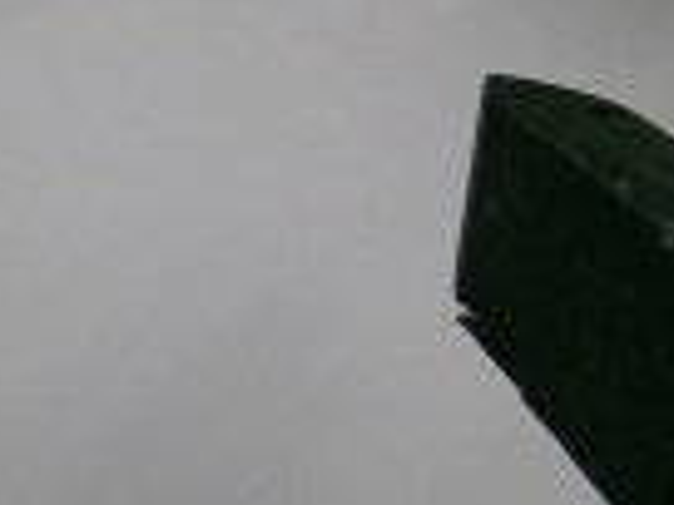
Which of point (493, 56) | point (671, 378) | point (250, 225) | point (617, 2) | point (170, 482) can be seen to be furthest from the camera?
point (617, 2)

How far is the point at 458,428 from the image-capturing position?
0.215 metres

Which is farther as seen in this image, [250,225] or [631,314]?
[250,225]

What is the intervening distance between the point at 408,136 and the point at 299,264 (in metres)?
0.051

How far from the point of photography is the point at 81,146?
23.7cm

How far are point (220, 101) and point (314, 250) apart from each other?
0.156 feet

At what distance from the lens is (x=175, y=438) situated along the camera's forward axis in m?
0.198

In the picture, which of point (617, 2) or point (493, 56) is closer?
point (493, 56)

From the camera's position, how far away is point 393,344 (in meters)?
0.224

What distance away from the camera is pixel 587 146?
9.6 centimetres

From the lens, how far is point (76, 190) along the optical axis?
229 millimetres

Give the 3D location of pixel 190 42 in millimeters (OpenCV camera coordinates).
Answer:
(-36, -53, 270)

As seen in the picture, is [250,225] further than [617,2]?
No

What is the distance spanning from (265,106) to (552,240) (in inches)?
6.64

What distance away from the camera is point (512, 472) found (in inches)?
8.35

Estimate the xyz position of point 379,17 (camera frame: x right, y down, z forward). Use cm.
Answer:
(1.0, -6.2, 29.2)

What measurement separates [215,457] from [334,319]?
0.041 m

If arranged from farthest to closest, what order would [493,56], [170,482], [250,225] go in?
[493,56] → [250,225] → [170,482]

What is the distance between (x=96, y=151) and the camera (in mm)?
238

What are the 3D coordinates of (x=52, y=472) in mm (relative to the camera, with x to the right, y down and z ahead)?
(-50, 39, 187)

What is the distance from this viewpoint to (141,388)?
0.202 metres
